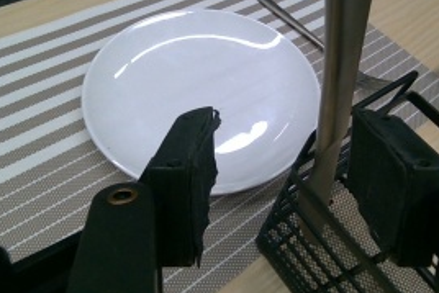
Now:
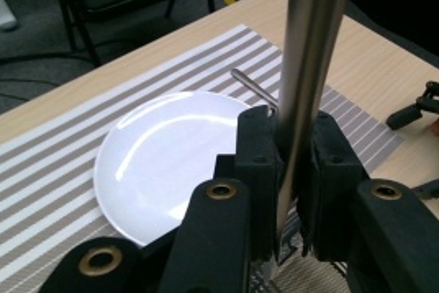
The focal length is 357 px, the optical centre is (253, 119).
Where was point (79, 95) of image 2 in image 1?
[74, 3]
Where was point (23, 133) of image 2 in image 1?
[1, 37]
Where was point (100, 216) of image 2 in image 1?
[87, 141]
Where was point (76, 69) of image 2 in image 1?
hidden
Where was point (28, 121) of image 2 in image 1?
[9, 25]
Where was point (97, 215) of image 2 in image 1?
[83, 139]
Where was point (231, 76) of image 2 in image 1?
[258, 2]
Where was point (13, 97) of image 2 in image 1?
hidden
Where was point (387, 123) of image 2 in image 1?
out of view
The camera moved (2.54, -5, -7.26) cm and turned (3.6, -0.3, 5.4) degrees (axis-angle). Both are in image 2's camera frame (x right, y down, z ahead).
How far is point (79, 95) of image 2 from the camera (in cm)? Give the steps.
Match in image 1: (74, 3)
Lens distortion: small
Without the rotation = (74, 3) rotated by (-3.6, 0.3, -5.4) degrees = (70, 44)
Parallax in y = 44 - 95 = -51 px
Pixels from centre = 44 - 119 = -75 px
Depth = (focal length * move down - pixels from centre * move ahead) / parallax = (357 * (-5) - (-75) * (-7.26)) / (-51) = (-1785 - 544.5) / (-51) = -2329.5 / (-51) = 45.7 cm
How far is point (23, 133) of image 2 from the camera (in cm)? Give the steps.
Match in image 1: (1, 37)
Lens distortion: small
Without the rotation = (1, 37) rotated by (-3.6, 0.3, -5.4) degrees = (1, 84)
Parallax in y = 84 - 133 = -49 px
Pixels from centre = 84 - 119 = -35 px
Depth = (focal length * move down - pixels from centre * move ahead) / parallax = (357 * (-5) - (-35) * (-7.26)) / (-49) = (-1785 - 254.1) / (-49) = -2039.1 / (-49) = 41.6 cm
